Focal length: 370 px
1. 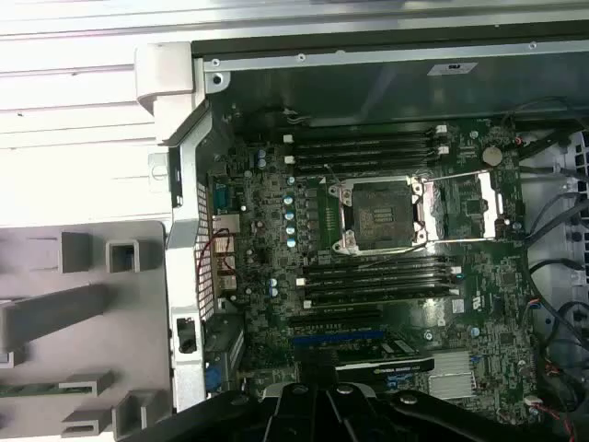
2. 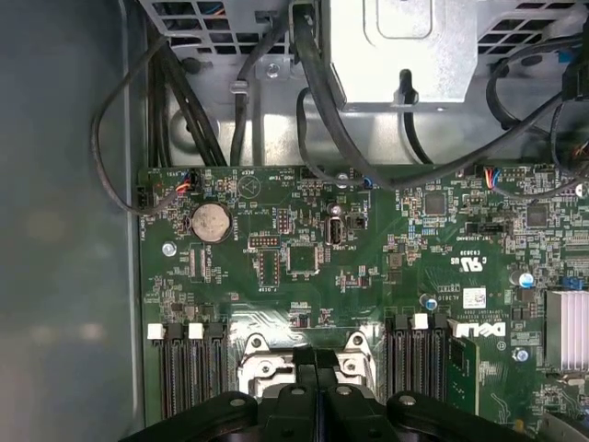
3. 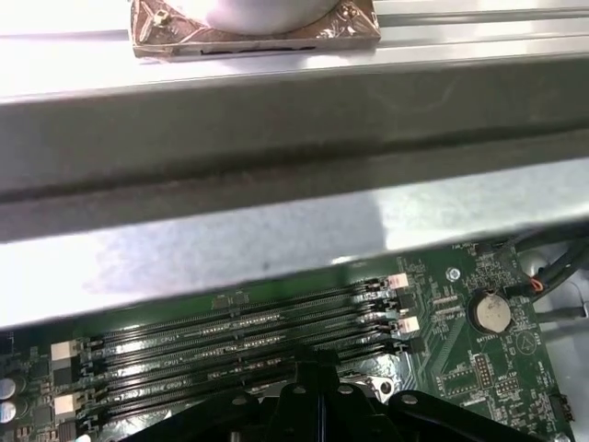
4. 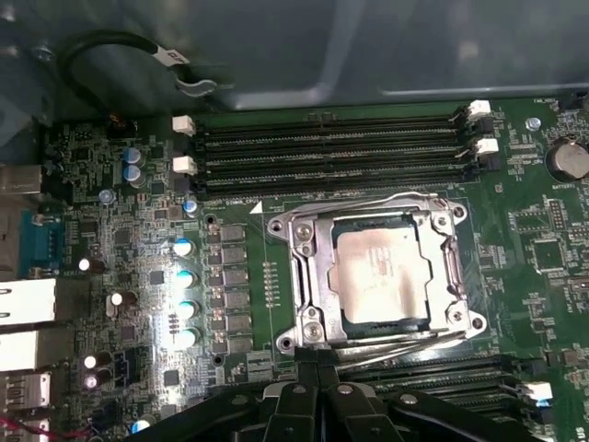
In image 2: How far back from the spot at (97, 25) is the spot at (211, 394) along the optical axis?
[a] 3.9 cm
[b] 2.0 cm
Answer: [a] 3.9 cm
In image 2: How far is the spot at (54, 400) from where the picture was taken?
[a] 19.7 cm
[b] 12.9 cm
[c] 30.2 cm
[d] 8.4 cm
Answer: [b] 12.9 cm
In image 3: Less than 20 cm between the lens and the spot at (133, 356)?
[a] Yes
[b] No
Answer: [a] Yes
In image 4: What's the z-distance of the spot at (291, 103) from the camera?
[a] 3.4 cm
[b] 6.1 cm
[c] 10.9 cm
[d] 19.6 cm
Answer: [d] 19.6 cm
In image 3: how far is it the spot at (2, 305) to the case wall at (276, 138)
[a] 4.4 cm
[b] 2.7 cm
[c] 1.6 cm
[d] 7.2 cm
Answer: [b] 2.7 cm
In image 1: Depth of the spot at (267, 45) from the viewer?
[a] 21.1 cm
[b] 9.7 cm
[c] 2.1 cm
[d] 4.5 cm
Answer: [a] 21.1 cm
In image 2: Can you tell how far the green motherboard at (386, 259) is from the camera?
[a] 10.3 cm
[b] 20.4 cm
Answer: [b] 20.4 cm
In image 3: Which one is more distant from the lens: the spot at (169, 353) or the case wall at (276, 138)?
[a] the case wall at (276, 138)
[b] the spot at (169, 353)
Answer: [b] the spot at (169, 353)
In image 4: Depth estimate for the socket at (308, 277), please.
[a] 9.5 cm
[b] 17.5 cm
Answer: [b] 17.5 cm
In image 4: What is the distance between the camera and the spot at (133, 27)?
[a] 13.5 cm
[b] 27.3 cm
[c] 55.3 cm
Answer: [a] 13.5 cm
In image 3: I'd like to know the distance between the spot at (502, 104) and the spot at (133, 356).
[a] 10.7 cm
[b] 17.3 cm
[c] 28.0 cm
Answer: [b] 17.3 cm
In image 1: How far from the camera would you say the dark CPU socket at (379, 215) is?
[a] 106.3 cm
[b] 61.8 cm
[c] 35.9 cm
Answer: [c] 35.9 cm
